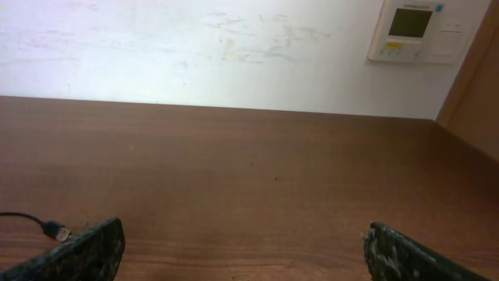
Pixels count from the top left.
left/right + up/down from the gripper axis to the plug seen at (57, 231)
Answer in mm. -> left: 212, then down: 137
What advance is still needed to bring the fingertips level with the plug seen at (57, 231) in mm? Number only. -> 138
